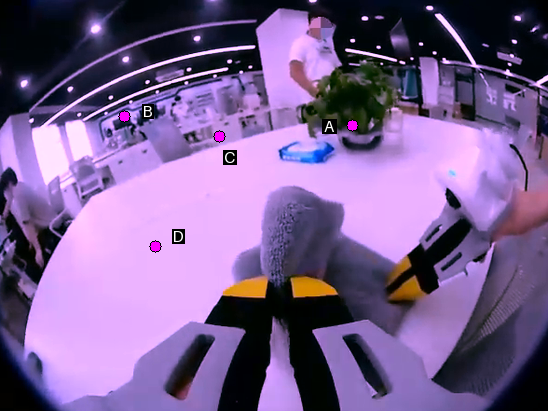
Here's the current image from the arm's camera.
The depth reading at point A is 557 mm.
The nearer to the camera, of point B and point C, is point C.
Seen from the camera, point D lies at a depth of 359 mm.
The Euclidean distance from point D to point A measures 637 mm.
